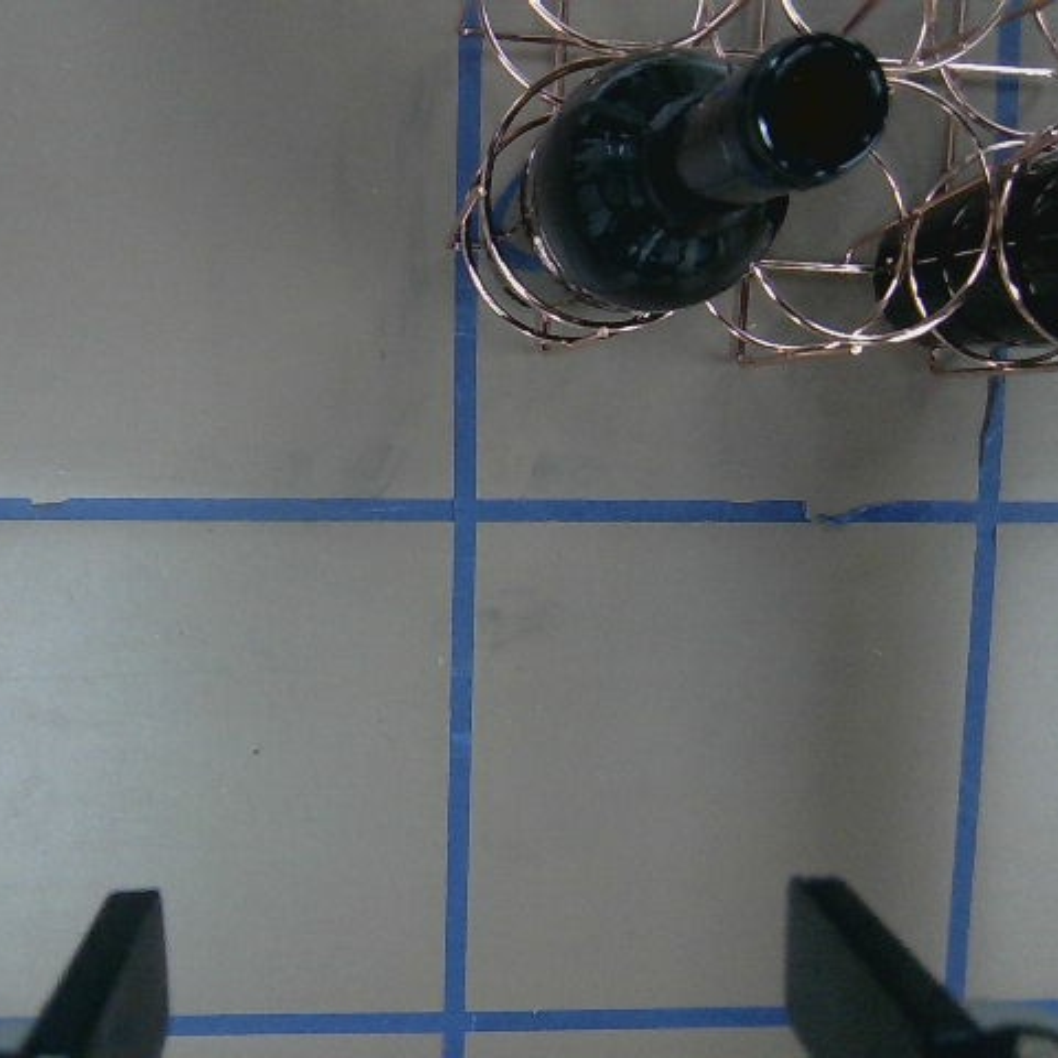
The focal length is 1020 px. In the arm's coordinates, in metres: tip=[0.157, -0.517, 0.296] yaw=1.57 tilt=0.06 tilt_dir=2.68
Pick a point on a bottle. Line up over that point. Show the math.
Bottle: pixel (660, 177)
Spot straight below the gripper: (404, 635)
Gap right in the picture ~ 0.058 m
Gap up in the picture ~ 0.140 m
Picture right, in the arm's axes = (cos(yaw), sin(yaw)) = (cos(1.57), sin(1.57)) = (0.001, 1.000)
Picture up, in the arm's axes = (-sin(yaw), cos(yaw)) = (-1.000, 0.001)
Move = gap right * picture right + gap up * picture up = 0.058 * (0.001, 1.000) + 0.140 * (-1.000, 0.001) = (-0.140, 0.058) m
Goal = tip + move = (0.157, -0.517) + (-0.140, 0.058) = (0.017, -0.459) m
Distance to move = sqrt((-0.140)**2 + 0.058**2) = 0.152 m
Lined up to begin with (within 0.02 m)? 0.152 >= 0.02, so no
